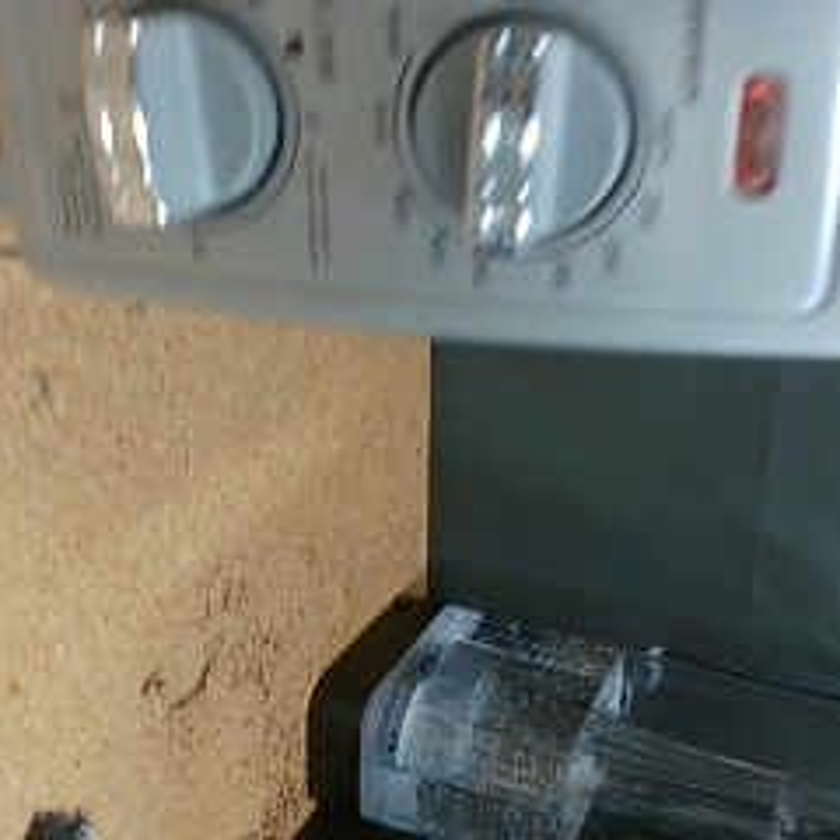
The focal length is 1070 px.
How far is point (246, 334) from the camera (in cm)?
42.7
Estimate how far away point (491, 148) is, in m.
0.16
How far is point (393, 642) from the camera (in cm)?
57.1
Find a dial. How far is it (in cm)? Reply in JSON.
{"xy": [190, 120], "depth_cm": 18.1}
